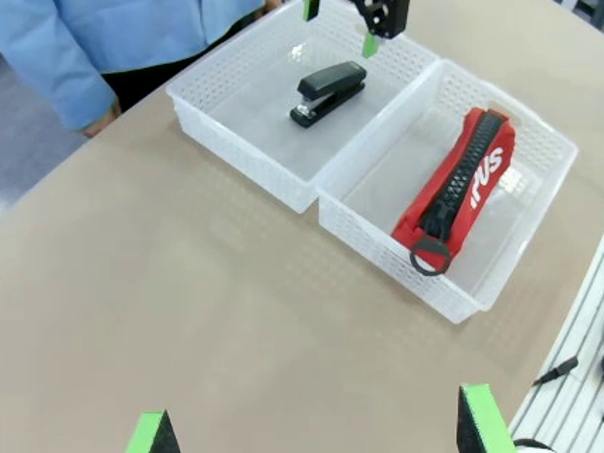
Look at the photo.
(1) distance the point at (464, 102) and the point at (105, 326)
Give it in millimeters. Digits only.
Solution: 530
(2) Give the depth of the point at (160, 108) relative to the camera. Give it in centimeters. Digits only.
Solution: 65.6
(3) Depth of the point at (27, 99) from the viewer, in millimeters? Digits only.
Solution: 1871
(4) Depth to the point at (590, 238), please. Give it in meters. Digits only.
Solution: 0.618
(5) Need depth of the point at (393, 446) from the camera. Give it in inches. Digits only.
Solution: 18.3
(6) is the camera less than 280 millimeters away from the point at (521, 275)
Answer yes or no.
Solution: no
